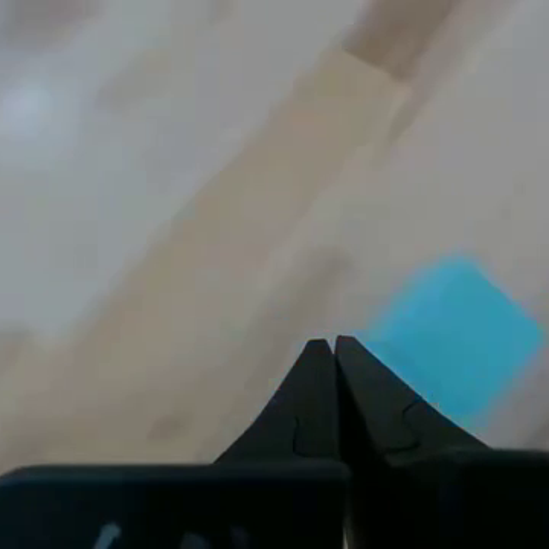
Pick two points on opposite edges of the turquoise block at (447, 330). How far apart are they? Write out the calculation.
Physical size ≈ 4.1 cm
Opposite edges: (404, 288), (507, 388)
Size in the image = sqrt((507 - 404)^2 + (388 - 288)^2) = 144 px
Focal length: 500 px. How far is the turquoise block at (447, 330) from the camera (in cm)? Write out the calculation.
Depth = focal length * physical size / size in the image = 500 * 4.1 / 144 = 14.2 cm
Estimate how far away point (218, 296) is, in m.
0.162
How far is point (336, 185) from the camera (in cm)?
16.9
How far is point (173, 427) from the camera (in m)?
0.152
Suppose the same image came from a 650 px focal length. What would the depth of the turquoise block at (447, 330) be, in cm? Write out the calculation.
Depth = focal length * physical size / size in the image = 650 * 4.1 / 144 = 18.5 cm
